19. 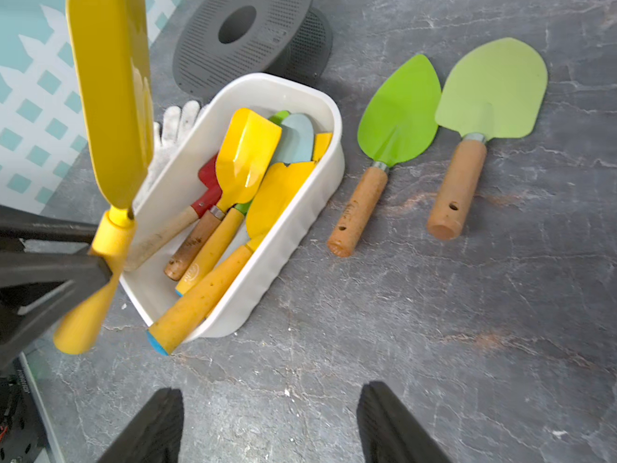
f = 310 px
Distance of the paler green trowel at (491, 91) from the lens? Looks like 29.3 cm.
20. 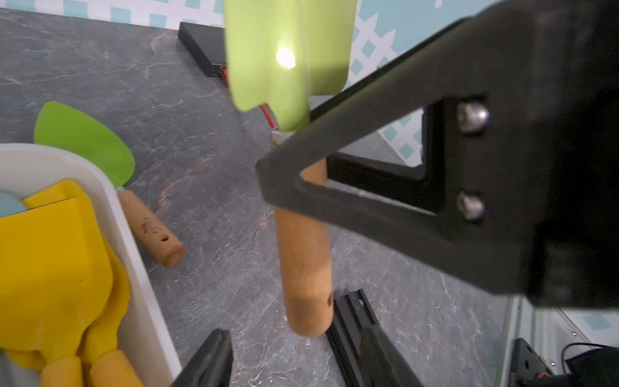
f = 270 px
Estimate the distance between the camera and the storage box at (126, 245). It's roughly 17.4 cm from the lens.
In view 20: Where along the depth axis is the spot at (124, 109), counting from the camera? Roughly 30.9 cm.
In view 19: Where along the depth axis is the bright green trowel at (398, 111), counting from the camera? I'd estimate 31.8 cm.
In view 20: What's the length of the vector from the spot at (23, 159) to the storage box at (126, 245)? The distance is about 8.6 cm.
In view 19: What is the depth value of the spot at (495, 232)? It's 25.8 cm away.
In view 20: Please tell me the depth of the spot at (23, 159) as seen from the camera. Roughly 16.6 cm.
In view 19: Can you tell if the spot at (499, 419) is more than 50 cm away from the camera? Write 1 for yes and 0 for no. 0
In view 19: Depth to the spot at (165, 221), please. Somewhere near 33.8 cm.
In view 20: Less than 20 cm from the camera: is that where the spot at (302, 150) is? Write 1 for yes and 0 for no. 1
